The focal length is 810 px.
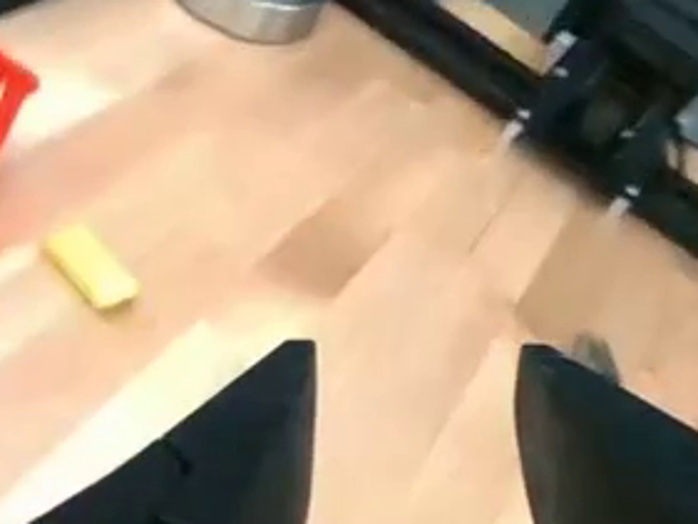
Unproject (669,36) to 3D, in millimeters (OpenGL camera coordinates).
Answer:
(233, 165, -581)

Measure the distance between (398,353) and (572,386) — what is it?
1.271 feet

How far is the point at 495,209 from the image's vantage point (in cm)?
61.0

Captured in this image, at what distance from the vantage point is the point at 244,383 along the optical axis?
3.58 inches

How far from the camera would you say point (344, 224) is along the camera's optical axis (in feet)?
1.740

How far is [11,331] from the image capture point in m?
0.383

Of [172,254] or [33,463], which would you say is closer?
[33,463]

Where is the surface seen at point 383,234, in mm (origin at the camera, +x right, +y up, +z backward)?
(23, 19, -538)

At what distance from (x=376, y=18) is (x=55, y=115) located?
1.083 ft

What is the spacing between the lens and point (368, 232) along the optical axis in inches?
21.03

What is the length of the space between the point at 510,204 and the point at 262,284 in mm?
242

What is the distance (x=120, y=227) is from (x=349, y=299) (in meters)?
0.140

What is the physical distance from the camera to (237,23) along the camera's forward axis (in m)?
0.612

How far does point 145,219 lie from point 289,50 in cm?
23.7

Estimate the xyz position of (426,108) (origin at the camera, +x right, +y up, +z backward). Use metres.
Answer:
(0.063, 0.128, -0.663)

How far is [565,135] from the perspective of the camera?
2.239 ft

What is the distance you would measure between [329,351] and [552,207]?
27.4 centimetres

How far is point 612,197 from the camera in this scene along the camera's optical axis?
2.241 ft

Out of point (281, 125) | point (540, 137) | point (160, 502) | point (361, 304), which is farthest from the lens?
point (540, 137)

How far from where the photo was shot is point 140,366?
1.312ft

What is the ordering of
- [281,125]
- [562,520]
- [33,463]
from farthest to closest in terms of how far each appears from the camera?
1. [281,125]
2. [33,463]
3. [562,520]

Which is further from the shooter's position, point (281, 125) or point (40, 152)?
point (281, 125)
